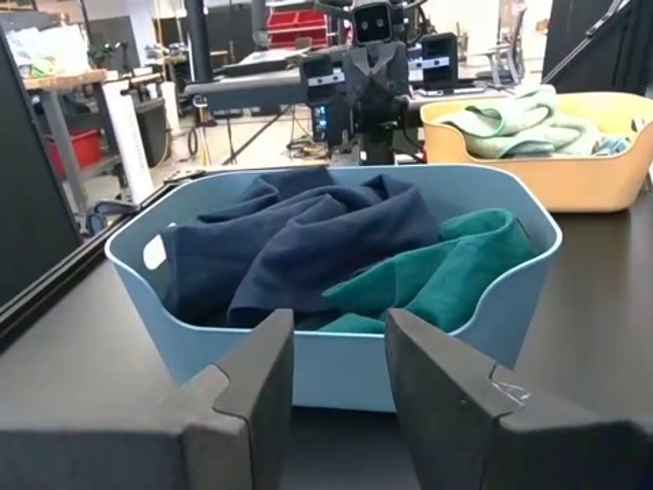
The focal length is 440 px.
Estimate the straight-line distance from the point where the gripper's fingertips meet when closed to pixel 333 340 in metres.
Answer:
0.143

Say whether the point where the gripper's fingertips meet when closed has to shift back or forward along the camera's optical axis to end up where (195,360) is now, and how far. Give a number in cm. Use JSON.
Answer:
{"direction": "forward", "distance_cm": 15.1}

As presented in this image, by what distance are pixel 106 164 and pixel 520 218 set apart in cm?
336.8

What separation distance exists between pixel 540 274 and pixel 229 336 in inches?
6.64

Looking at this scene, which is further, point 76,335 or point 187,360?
point 76,335

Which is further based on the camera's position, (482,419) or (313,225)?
(313,225)

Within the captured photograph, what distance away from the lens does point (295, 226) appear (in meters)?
0.287

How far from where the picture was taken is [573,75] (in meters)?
0.687

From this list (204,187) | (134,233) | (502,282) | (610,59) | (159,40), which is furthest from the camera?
(159,40)

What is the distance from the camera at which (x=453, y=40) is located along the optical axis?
52.5 cm

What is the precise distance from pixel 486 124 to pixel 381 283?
372 millimetres

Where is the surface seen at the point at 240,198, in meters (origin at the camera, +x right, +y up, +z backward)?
(-0.077, 0.041, -0.385)

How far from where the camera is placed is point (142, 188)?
3164mm

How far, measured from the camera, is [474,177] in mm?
361

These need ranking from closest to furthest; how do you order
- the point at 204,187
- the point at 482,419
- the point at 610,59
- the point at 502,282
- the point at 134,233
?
the point at 482,419, the point at 502,282, the point at 134,233, the point at 204,187, the point at 610,59

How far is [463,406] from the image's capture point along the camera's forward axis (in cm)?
6.6

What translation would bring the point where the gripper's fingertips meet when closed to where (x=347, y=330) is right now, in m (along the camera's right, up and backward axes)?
(0.009, -0.031, -0.158)

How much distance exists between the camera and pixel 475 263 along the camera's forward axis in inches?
9.74

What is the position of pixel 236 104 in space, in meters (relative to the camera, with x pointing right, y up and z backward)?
(-0.236, 0.364, -1.130)

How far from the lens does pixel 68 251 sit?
1719 millimetres

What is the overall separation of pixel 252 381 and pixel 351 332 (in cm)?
20.2

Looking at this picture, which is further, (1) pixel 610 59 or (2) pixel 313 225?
(1) pixel 610 59

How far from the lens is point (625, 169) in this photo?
1.724ft

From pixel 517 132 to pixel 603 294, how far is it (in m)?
0.238

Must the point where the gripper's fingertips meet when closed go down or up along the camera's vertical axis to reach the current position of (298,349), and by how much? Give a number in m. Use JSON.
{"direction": "down", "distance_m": 0.041}

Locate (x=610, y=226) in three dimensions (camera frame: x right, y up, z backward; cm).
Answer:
(32.6, 2.1, -52.5)

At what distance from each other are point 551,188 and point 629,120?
0.173 m
